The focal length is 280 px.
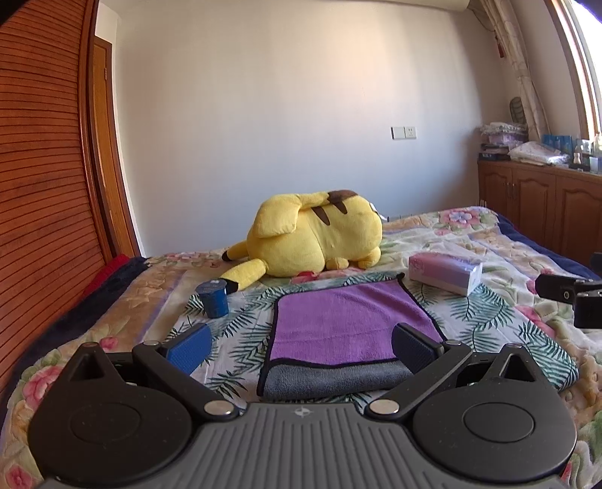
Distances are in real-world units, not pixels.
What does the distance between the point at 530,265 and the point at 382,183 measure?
1245 mm

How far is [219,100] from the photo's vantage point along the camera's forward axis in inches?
59.52

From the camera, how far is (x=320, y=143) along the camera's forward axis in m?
1.636

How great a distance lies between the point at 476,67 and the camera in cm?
139.6

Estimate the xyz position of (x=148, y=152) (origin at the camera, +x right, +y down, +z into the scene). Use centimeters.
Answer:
(-106.2, -74.0, 159.1)

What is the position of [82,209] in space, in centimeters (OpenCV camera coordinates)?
(-70.9, -16.4, 67.8)

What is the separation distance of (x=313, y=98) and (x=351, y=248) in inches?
49.19

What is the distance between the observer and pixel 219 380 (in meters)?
0.379

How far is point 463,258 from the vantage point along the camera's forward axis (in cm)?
53.3

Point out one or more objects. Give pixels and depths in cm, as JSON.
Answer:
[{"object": "purple towel", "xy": [350, 324], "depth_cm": 47.8}, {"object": "dark blue cup", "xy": [213, 299], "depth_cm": 54.3}, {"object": "yellow plush", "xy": [316, 239], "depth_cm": 75.3}]

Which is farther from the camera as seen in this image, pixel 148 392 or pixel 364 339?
pixel 364 339

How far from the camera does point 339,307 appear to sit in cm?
53.4

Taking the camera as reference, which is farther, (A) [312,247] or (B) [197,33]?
(B) [197,33]

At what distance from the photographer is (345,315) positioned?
508 mm

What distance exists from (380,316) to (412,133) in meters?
1.569

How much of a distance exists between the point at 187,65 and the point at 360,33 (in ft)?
3.822

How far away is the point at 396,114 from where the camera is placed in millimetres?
1567

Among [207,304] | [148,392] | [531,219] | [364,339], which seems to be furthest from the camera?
[531,219]
